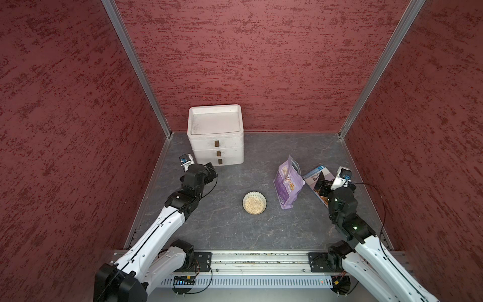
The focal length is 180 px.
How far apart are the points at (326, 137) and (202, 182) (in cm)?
92.8
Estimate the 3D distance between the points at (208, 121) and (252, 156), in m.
0.330
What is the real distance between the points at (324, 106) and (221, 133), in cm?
65.7
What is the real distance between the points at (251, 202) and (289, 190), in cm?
18.8
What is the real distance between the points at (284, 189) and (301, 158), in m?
0.323
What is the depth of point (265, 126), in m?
1.234
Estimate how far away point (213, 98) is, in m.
1.061
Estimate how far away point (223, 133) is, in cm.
88.7
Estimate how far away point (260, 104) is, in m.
1.090
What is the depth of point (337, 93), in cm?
103.6
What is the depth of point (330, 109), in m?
1.125
